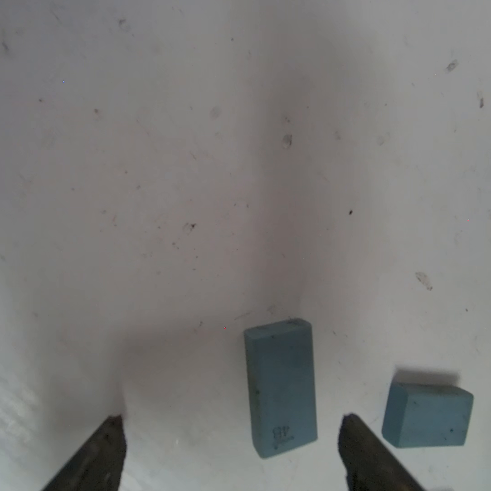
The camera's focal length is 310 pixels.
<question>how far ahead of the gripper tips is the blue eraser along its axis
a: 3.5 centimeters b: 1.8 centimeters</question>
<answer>b</answer>
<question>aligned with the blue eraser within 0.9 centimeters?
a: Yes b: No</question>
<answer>b</answer>
